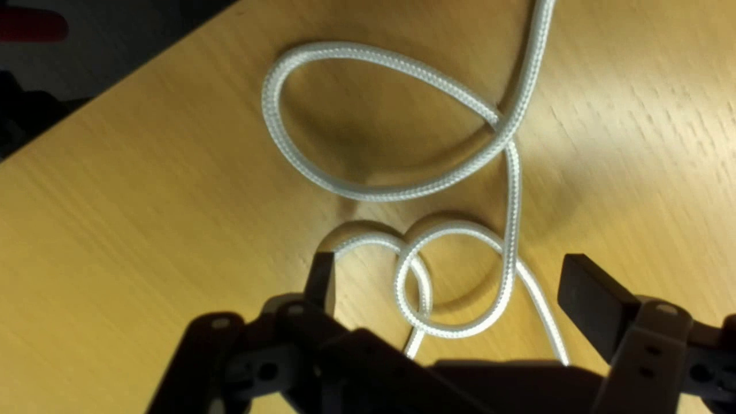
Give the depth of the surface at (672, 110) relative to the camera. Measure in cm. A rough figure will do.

17 centimetres.

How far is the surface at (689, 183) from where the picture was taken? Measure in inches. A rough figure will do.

7 inches.

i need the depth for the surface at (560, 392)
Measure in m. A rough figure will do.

0.09 metres.

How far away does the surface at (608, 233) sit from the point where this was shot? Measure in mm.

196 millimetres.

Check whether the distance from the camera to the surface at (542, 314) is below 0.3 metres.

Yes.

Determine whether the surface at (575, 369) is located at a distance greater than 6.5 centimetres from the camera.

Yes.

